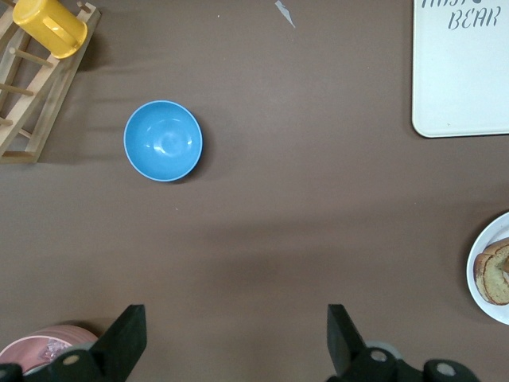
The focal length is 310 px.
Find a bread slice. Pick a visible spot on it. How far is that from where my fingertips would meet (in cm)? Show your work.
Where the fingertips would meet: pixel (237, 311), depth: about 16.4 cm
Bread slice: pixel (491, 282), depth: about 53.3 cm
Forward = object depth - fingertip depth = 53.3 - 16.4 = 36.9 cm
Right of the fingertips: about 42.1 cm
Down from the fingertips: about 9.2 cm
Total distance = sqrt(forward^2 + right^2 + down^2) = sqrt(36.9^2 + 42.1^2 + 9.2^2) = 56.7 cm
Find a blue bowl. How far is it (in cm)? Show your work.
Position in the image: (163, 139)
Opposite edges: (163, 100), (163, 181)
Apparent size = 181 - 100 = 81 px
Actual size: about 13.6 cm
Depth = focal length * actual size / apparent size = 310 * 13.6 / 81 = 52.0 cm
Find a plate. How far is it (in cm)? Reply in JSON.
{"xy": [497, 230], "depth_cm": 54.0}
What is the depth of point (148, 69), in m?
0.553
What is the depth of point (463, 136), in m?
0.540
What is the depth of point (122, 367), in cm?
12.5
